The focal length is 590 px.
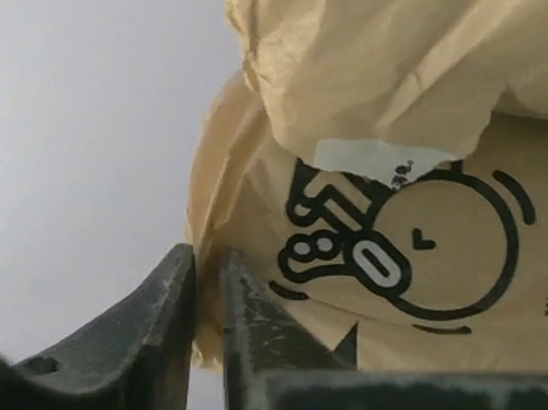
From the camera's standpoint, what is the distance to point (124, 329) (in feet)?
0.321

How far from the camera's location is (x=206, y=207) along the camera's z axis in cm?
14.4

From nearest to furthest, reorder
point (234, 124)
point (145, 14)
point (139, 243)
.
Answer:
point (234, 124) < point (145, 14) < point (139, 243)

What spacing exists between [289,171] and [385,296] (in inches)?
1.49

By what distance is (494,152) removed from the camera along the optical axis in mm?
143

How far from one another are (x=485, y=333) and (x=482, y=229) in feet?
0.080

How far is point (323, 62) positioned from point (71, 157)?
39.0cm

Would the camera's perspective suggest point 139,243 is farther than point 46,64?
Yes

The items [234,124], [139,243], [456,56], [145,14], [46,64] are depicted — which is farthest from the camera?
[139,243]

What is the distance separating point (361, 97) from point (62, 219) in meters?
0.436

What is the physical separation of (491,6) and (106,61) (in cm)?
35.0

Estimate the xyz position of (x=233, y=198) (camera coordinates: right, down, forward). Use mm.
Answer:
(-10, -2, 143)

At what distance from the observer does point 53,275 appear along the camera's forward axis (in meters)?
0.540

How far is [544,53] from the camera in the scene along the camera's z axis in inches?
3.67

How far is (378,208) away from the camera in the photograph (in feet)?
0.464

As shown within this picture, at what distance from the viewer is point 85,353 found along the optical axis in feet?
0.288

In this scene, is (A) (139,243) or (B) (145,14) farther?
(A) (139,243)

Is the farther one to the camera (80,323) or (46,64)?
(46,64)

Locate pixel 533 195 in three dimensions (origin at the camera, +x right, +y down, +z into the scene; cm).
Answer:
(6.1, -0.2, 14.3)

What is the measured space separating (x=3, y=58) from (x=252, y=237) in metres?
0.344

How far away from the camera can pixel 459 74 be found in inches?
3.89

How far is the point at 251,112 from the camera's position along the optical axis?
136 mm

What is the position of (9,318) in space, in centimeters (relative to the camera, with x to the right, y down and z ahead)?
(-4.2, 1.8, 9.1)
